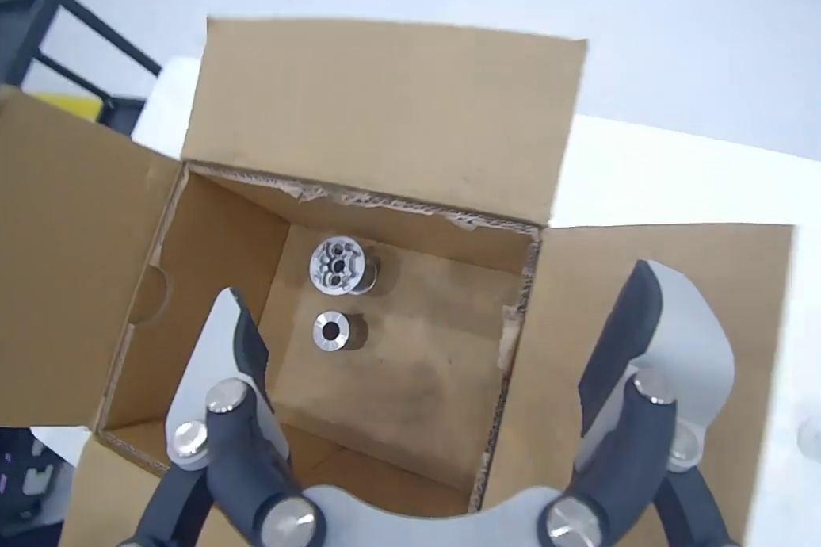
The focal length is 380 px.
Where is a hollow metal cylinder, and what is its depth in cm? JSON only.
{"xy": [343, 268], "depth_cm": 38.0}
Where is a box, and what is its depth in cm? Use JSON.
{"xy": [424, 143], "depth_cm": 26.0}
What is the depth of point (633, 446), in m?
0.065
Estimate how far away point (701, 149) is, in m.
0.387
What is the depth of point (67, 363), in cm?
27.1
